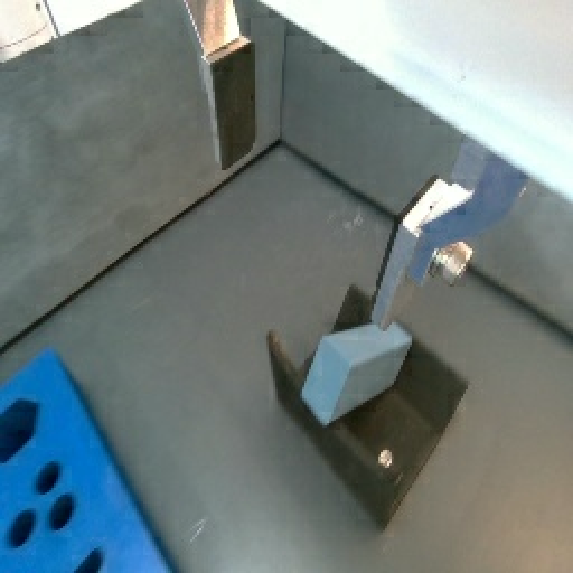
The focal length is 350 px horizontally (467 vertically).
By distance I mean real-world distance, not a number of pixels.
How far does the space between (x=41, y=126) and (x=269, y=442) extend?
37.9cm

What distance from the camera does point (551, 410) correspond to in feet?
0.960

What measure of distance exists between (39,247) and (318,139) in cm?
36.9

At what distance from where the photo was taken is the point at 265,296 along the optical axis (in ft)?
1.287

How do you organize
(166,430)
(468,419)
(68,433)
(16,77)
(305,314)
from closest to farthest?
1. (68,433)
2. (468,419)
3. (166,430)
4. (305,314)
5. (16,77)

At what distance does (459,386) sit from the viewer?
27.6cm

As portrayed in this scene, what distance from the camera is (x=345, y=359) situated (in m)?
0.226

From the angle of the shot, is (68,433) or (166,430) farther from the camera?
(166,430)

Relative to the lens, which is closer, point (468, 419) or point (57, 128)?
point (468, 419)

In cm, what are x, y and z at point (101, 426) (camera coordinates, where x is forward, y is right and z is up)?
(32.9, -16.8, -9.8)

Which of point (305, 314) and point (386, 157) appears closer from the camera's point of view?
point (305, 314)

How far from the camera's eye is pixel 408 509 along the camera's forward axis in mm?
265

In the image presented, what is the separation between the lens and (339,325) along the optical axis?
13.61 inches

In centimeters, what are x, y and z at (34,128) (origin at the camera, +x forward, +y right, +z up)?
(40.4, -28.6, 14.0)

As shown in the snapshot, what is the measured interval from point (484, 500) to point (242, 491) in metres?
0.187

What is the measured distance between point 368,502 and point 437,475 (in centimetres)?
6.4

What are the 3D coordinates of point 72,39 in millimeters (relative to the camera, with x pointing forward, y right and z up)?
(423, -253, 229)

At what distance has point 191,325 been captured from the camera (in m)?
0.381

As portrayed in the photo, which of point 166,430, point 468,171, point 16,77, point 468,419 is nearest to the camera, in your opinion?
point 468,171

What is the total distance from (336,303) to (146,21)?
1.231 ft

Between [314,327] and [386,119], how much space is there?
226 mm

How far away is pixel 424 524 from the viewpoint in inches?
10.20

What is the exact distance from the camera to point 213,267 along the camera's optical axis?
425 millimetres
